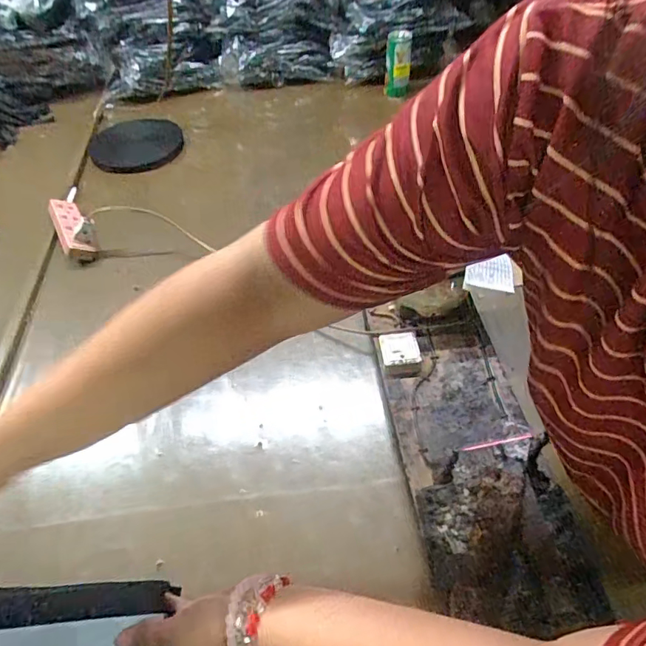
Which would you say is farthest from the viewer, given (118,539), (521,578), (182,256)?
(182,256)

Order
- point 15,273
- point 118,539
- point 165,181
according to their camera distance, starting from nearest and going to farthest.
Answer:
point 118,539 < point 15,273 < point 165,181

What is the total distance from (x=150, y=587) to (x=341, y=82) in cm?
104.0

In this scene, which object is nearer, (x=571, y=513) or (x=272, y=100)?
(x=571, y=513)

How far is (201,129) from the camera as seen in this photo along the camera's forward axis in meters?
1.071

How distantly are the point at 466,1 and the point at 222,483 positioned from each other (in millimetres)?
1090

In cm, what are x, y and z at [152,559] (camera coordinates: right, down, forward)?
(-17.7, 24.6, 49.3)

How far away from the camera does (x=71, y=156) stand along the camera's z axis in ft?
3.458

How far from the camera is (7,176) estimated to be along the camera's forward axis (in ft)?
3.055

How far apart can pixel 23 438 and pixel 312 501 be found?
1.008 ft

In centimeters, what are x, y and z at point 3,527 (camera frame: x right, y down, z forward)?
(-34.6, 22.1, 51.3)

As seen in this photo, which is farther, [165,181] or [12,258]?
[165,181]

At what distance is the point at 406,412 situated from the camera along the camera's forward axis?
554mm

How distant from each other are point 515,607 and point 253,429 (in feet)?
1.062

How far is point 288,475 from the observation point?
1.787 feet

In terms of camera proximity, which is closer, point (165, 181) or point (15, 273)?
point (15, 273)

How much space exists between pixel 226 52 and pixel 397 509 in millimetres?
996

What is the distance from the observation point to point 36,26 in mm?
940

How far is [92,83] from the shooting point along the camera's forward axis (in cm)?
109.8

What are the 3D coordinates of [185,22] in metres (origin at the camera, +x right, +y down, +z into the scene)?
(-0.288, -0.632, 0.997)

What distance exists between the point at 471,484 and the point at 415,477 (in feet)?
0.185

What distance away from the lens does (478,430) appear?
530 millimetres

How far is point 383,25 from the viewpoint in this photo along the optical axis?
3.158 ft
